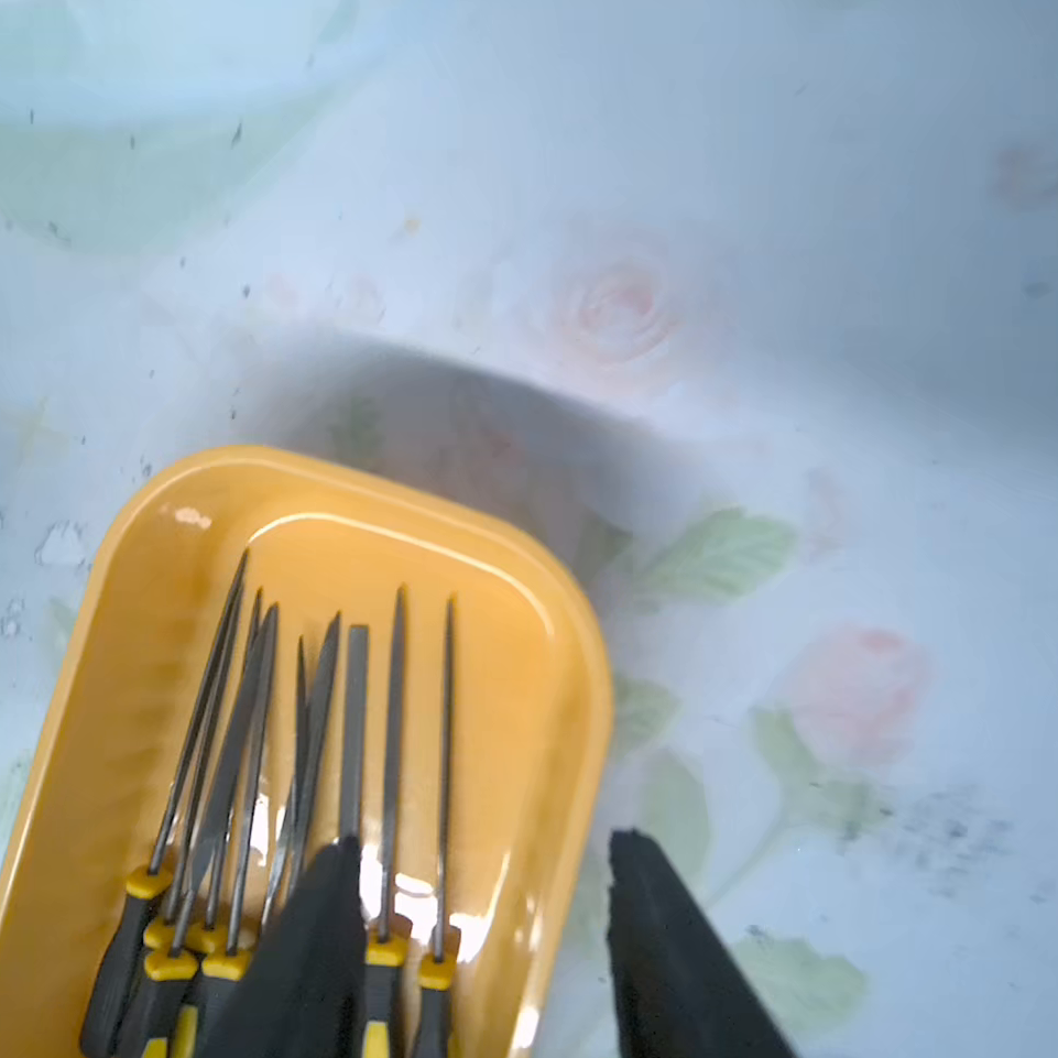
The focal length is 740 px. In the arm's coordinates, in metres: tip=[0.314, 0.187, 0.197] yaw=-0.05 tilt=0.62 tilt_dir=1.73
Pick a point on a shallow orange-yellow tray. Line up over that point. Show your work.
Shallow orange-yellow tray: pixel (342, 535)
Where the gripper would land: (541, 671)
Gap right in the picture ≈ -0.076 m
Gap up in the picture ≈ 0.045 m
Picture right, in the arm's axes = (cos(yaw), sin(yaw)) = (cos(-0.05), sin(-0.05)) = (0.999, -0.050)
Picture up, in the arm's axes = (-sin(yaw), cos(yaw)) = (0.050, 0.999)
Move = gap right * picture right + gap up * picture up = -0.076 * (0.999, -0.050) + 0.045 * (0.050, 0.999) = (-0.074, 0.049) m
New position = tip + move = (0.314, 0.187) + (-0.074, 0.049) = (0.240, 0.236) m
Distance to move = sqrt((-0.074)^2 + 0.049^2) = 0.089 m
Lined up before the move (within 0.02 m)? 0.089 >= 0.02, so no
